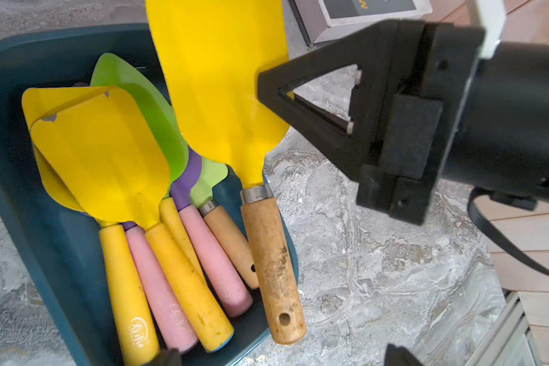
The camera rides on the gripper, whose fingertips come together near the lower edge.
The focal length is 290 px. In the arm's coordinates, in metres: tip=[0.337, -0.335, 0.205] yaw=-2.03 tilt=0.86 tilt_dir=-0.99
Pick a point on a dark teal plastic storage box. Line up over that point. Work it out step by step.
Dark teal plastic storage box: pixel (47, 59)
Where the gripper would land: (186, 310)
Error right in the image: about -0.106 m
Error up in the image: about 0.157 m
Image right, in the arm's axes = (cos(yaw), sin(yaw)) = (cos(-2.03), sin(-2.03)) = (-0.443, -0.896)
Image up, in the arm's axes = (-sin(yaw), cos(yaw)) = (0.896, -0.443)
Move = error right * image right + error up * image up = -0.106 * (-0.443, -0.896) + 0.157 * (0.896, -0.443) = (0.188, 0.025) m
Target = tip + move = (0.337, -0.335) + (0.188, 0.025) = (0.525, -0.310) m
Distance to move = sqrt(0.188^2 + 0.025^2) = 0.190 m
Lined up before the move (within 0.02 m)? 0.190 >= 0.02, so no
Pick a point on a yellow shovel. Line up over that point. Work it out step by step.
Yellow shovel: pixel (217, 24)
Where the gripper would land: (186, 310)
Error right in the image: about -0.022 m (as if seen from straight overhead; perspective puts the point's pixel right of the landing spot)
Error up in the image: about 0.136 m
Image right, in the arm's axes = (cos(yaw), sin(yaw)) = (cos(-2.03), sin(-2.03)) = (-0.443, -0.896)
Image up, in the arm's axes = (-sin(yaw), cos(yaw)) = (0.896, -0.443)
Move = error right * image right + error up * image up = -0.022 * (-0.443, -0.896) + 0.136 * (0.896, -0.443) = (0.132, -0.041) m
Target = tip + move = (0.337, -0.335) + (0.132, -0.041) = (0.469, -0.376) m
Distance to move = sqrt(0.132^2 + (-0.041)^2) = 0.138 m
Lined up before the move (within 0.02 m)? 0.138 >= 0.02, so no
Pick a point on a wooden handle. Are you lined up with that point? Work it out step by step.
Wooden handle: pixel (262, 217)
Where the gripper would land: (186, 310)
Error right in the image: about 0.017 m
Error up in the image: about 0.054 m
Image right, in the arm's axes = (cos(yaw), sin(yaw)) = (cos(-2.03), sin(-2.03)) = (-0.443, -0.896)
Image up, in the arm's axes = (-sin(yaw), cos(yaw)) = (0.896, -0.443)
Move = error right * image right + error up * image up = 0.017 * (-0.443, -0.896) + 0.054 * (0.896, -0.443) = (0.041, -0.039) m
Target = tip + move = (0.337, -0.335) + (0.041, -0.039) = (0.378, -0.374) m
Distance to move = sqrt(0.041^2 + (-0.039)^2) = 0.057 m
Lined up (within 0.02 m)? 0.057 >= 0.02, so no
